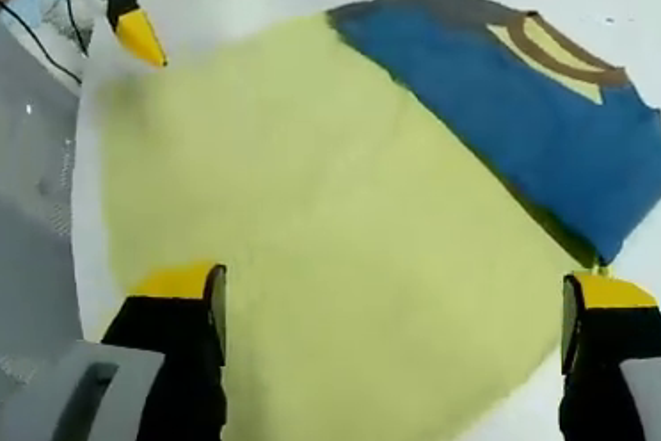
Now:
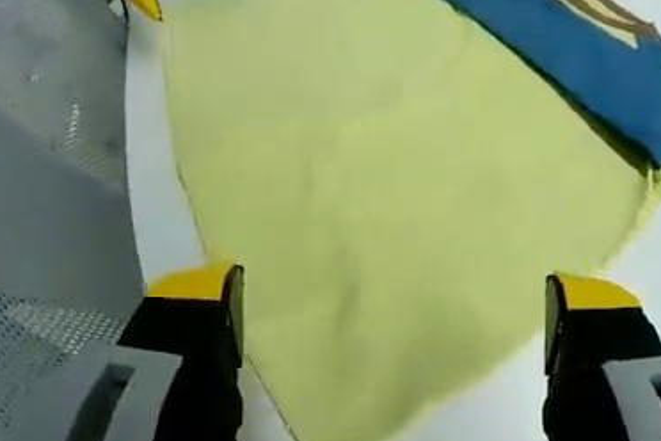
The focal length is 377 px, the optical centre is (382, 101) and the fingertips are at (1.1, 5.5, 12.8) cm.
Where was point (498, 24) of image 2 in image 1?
[436, 95]
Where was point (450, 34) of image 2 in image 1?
[387, 107]
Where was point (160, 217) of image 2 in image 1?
[101, 311]
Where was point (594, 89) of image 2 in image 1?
[538, 171]
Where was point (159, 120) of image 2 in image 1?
[99, 209]
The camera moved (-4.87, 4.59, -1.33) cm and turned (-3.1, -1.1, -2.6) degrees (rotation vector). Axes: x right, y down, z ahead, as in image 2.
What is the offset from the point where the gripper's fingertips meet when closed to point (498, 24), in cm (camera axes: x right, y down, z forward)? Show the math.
Same point in image 1: (436, 95)
Lens distortion: too large to triangulate
Depth by eye ≈ 30.4 cm
Right of the camera ≈ 9.8 cm
Down from the camera ≈ -6.5 cm
From the fingertips = (right, down, depth) − fingertips = (9.8, -6.5, 30.4) − (1.1, 5.5, 12.8) = (8.7, -12.0, 17.6) cm
Would the fingertips close on that exact spot? no
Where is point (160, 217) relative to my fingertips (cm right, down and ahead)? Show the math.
Same point in image 1: (101, 311)
Lens distortion: too large to triangulate
Depth by eye ≈ 17.1 cm
Right of the camera ≈ -12.0 cm
Down from the camera ≈ 6.3 cm
From the fingertips = (right, down, depth) − fingertips = (-12.0, 6.3, 17.1) − (1.1, 5.5, 12.8) = (-13.1, 0.8, 4.3) cm
Would the fingertips close on that exact spot? no
